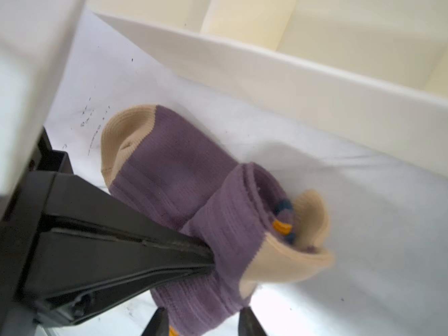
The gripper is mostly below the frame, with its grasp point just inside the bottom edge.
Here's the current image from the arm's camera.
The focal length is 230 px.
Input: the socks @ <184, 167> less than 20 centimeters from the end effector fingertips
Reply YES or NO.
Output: YES
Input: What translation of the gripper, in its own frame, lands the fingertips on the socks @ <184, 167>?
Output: 1.0 centimeters to the left, 3.4 centimeters up, 7.9 centimeters forward
